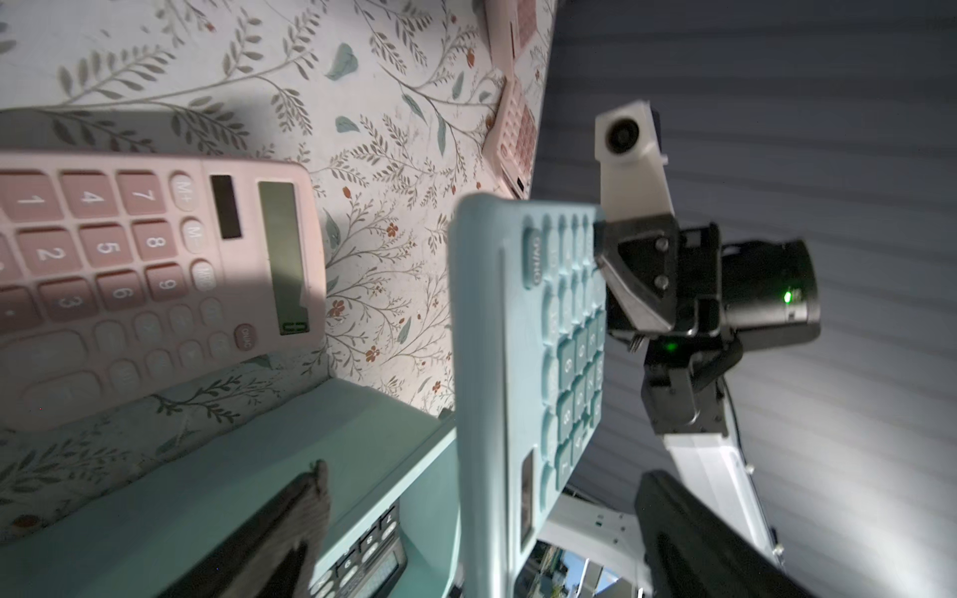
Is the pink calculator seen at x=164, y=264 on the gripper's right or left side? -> left
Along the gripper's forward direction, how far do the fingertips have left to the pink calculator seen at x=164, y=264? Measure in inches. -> The pink calculator seen at x=164, y=264: 4.0 in.
